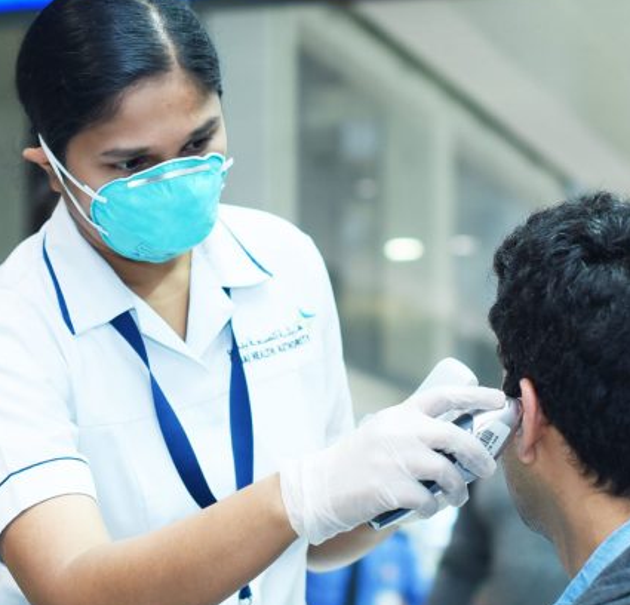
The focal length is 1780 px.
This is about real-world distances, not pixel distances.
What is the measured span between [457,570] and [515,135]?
7205 mm

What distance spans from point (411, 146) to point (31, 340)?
877 cm

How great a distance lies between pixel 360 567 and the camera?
553 centimetres

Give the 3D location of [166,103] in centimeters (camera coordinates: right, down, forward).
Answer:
(-16, -22, 196)

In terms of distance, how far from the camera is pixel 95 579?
1.74m

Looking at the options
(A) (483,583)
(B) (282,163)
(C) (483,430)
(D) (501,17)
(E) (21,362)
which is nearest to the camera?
(C) (483,430)

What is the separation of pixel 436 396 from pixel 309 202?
7.31 meters

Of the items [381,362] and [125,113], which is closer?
[125,113]

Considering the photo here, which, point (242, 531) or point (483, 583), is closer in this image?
point (242, 531)

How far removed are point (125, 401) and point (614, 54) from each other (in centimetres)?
828

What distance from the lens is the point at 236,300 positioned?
6.85 ft

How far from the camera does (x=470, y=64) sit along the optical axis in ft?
33.3

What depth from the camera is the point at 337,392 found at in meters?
2.19

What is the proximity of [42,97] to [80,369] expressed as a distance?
317mm

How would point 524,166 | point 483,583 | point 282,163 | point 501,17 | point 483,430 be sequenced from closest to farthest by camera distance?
point 483,430, point 483,583, point 282,163, point 501,17, point 524,166

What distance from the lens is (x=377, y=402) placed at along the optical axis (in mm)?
10281

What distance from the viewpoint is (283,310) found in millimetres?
2116

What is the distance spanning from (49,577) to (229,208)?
2.05ft

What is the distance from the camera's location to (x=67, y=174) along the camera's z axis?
2040 mm

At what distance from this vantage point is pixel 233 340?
6.76 feet

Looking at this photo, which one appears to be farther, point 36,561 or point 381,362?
point 381,362

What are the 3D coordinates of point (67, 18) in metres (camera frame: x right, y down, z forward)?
(-0.28, -0.32, 1.99)

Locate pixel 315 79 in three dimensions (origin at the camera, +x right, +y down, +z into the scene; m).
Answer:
(0.00, -1.08, 8.61)
